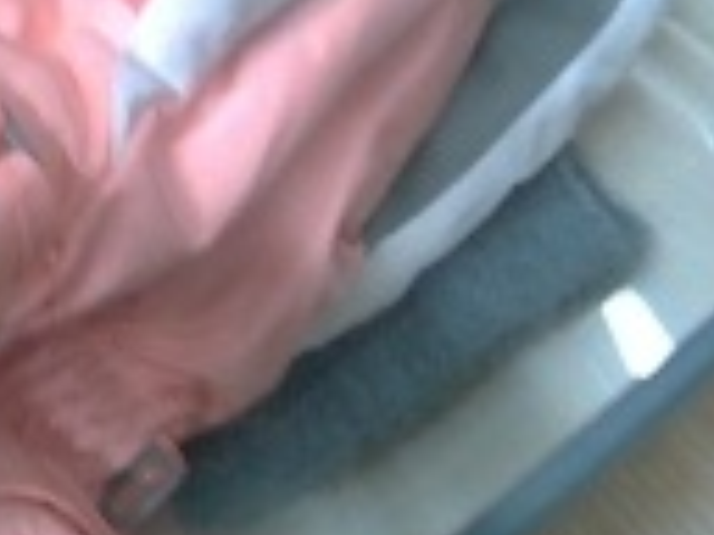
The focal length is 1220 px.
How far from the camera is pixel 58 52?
0.156m

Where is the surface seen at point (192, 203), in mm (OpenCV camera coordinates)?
(-23, -9, 164)

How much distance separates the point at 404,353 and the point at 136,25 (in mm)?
105

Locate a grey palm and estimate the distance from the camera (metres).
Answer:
(521, 91), 0.218 metres

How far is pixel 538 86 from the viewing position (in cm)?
21.8

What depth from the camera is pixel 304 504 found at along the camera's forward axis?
239 mm

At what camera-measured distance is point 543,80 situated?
0.219m

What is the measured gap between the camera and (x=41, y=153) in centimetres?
14.6

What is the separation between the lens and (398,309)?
24.2 centimetres

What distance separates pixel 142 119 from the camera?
158 millimetres

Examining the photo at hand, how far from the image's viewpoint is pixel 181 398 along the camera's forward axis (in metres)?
0.177

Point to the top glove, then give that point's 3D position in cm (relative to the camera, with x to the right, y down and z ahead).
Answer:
[142,19], at (-2.9, -3.3, 15.7)

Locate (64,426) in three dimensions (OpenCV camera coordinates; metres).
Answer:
(-0.040, 0.022, 0.166)
